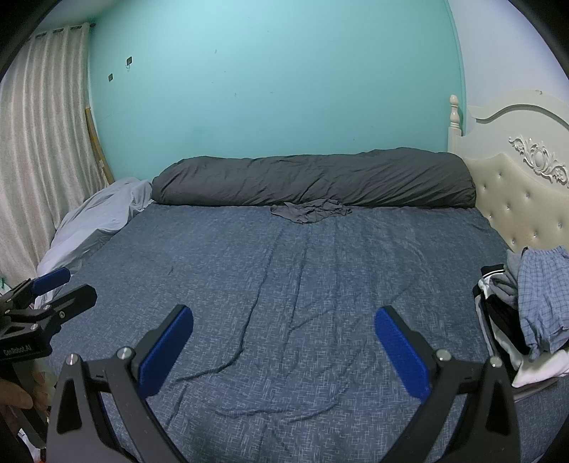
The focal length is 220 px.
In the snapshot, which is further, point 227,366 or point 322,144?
point 322,144

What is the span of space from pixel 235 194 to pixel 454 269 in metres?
0.961

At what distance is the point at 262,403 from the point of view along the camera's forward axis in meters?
0.332

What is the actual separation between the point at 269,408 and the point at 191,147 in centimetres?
144.8

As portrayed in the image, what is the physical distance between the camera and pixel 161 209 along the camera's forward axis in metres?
1.127

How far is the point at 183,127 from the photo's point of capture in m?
1.176

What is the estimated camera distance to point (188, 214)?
103.3cm

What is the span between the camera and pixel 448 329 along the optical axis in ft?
1.289

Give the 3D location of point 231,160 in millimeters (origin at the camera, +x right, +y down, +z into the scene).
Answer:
(-299, -475, 1144)

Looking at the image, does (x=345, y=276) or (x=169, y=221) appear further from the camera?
(x=169, y=221)

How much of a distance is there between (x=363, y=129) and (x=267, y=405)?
1244 mm

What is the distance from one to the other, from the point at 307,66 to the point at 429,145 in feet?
2.658

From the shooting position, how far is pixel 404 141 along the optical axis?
990mm

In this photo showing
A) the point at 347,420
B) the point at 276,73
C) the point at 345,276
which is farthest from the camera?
the point at 276,73

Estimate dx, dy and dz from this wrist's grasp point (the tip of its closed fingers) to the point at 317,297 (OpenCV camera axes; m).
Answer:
(0.085, 0.103, 0.435)

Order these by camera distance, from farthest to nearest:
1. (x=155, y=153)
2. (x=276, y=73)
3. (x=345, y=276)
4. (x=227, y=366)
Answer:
(x=155, y=153) > (x=276, y=73) > (x=345, y=276) > (x=227, y=366)

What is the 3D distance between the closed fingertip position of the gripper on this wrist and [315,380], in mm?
350

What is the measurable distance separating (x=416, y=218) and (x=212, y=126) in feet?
4.030

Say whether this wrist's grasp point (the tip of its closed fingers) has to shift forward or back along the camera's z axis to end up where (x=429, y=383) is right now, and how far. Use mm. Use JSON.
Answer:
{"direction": "back", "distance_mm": 73}

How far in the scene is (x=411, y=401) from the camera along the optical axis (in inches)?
11.45

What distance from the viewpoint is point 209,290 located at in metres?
0.618

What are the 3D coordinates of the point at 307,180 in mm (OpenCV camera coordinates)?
(105, -288, 959)

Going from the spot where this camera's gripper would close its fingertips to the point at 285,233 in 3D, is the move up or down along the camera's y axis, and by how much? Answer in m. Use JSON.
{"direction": "up", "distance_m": 0.079}

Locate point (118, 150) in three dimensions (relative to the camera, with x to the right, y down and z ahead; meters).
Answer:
(-1.395, -0.787, 1.318)

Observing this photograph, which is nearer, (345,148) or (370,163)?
(370,163)

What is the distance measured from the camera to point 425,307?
18.32 inches

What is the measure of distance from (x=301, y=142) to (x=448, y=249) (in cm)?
92.9
